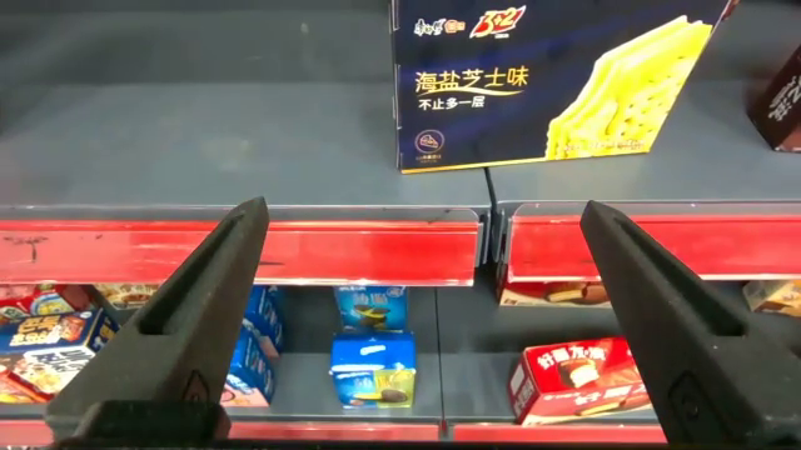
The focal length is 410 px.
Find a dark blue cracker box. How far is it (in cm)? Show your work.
Position in the image: (373, 370)
Edges: (331, 370), (414, 370)
Apparent span = 414 − 331 = 83 px
Physical span ≈ 9.3 cm
Distance = focal length × physical span / apparent span = 410 × 9.3 / 83 = 45.9 cm
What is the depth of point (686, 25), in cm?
20.4
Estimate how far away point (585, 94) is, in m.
0.225
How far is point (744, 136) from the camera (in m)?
0.270
